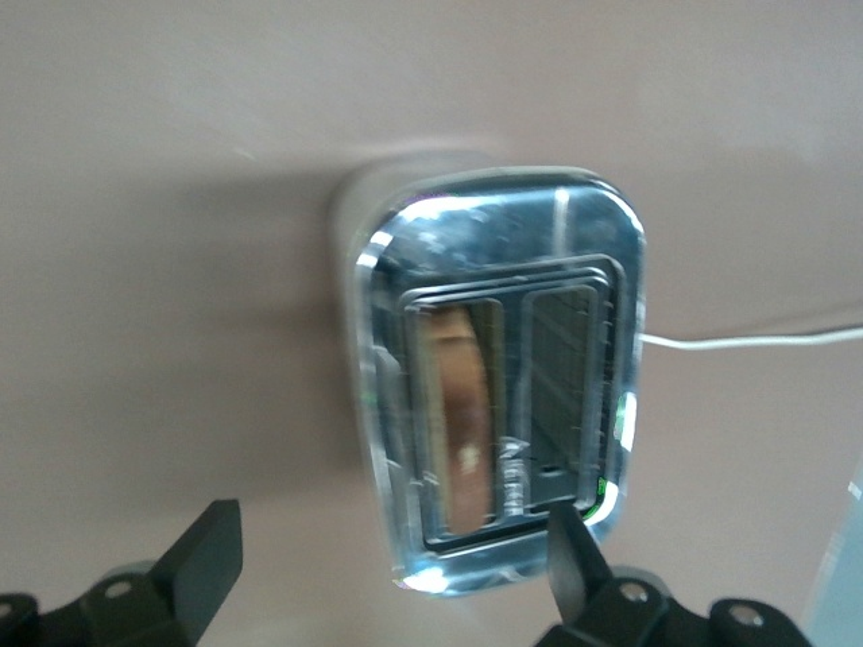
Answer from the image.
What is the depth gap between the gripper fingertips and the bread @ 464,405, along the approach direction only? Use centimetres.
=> About 9.7 cm.
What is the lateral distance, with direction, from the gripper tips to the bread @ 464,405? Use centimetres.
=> Right: 2.6 cm.
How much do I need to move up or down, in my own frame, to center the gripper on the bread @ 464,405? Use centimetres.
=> Up: 0.9 cm.
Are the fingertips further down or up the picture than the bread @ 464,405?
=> Down.
